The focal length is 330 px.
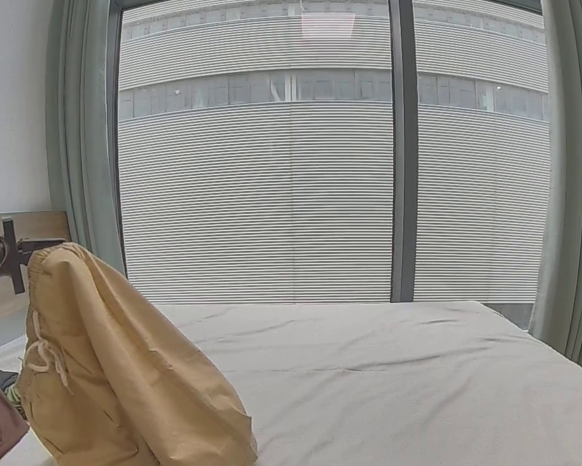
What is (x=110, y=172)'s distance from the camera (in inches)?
59.07

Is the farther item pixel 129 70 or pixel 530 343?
pixel 129 70

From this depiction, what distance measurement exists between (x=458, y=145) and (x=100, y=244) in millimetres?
1744

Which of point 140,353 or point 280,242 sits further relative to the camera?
point 280,242

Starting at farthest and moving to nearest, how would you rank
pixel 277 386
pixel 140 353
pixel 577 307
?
pixel 577 307 > pixel 277 386 > pixel 140 353

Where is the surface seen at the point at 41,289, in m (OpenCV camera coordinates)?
(-0.315, 0.056, 0.355)

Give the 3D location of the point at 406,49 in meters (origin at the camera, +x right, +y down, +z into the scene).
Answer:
(0.506, -0.854, 1.411)

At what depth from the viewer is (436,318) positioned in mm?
1163

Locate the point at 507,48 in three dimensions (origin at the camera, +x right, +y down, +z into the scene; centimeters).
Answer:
(105.8, -99.2, 141.9)

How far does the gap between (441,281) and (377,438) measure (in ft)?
3.703

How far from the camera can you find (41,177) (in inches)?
56.97

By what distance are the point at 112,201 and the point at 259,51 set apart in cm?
100.7

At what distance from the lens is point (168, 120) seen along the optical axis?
1623mm

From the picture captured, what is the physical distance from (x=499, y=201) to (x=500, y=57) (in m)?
0.738

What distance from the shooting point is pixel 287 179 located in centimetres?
159.4

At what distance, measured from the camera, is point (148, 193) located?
162.8cm

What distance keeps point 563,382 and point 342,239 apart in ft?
3.672

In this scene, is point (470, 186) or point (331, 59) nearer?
point (470, 186)

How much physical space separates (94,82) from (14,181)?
58.0cm

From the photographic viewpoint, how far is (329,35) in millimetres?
1573

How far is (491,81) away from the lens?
1424mm

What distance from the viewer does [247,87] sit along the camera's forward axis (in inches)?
62.94

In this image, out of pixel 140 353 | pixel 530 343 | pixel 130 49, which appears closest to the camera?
pixel 140 353
